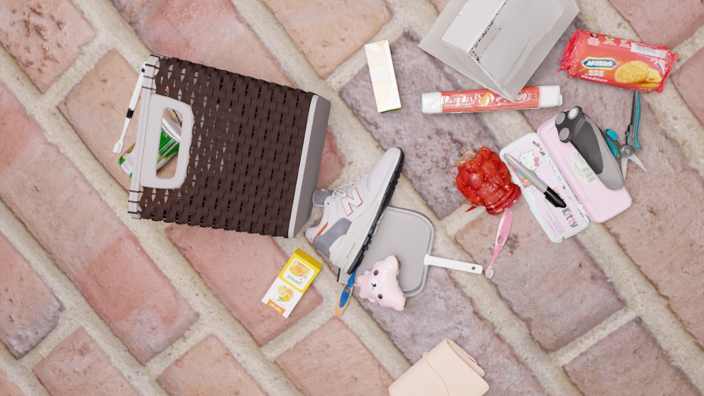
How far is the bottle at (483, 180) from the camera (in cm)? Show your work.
Opposite edges: (465, 152), (501, 213)
Physical span ≈ 12.2 cm
Apparent span = √((501 − 465)² + (213 − 152)²) = 71 px
Focal length ≈ 500 px
Distance from the camera = focal length × physical span ÷ apparent span = 500 × 12.2 ÷ 71 = 85.9 cm
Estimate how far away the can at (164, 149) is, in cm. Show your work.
Opposite edges: (126, 175), (180, 126)
Physical span ≈ 13.6 cm
Apparent span = √((180 − 126)² + (175 − 126)²) = 73 px
Distance from the camera = focal length × physical span ÷ apparent span = 500 × 13.6 ÷ 73 = 93.2 cm
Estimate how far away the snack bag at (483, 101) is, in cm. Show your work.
Opposite edges: (421, 104), (561, 96)
Physical span ≈ 23.8 cm
Apparent span = √((561 − 421)² + (104 − 96)²) = 140 px
Distance from the camera = focal length × physical span ÷ apparent span = 500 × 23.8 ÷ 140 = 85.0 cm
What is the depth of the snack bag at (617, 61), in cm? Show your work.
Opposite edges: (563, 51), (670, 72)
Physical span ≈ 17.8 cm
Apparent span = √((670 − 563)² + (72 − 51)²) = 109 px
Distance from the camera = focal length × physical span ÷ apparent span = 500 × 17.8 ÷ 109 = 81.7 cm
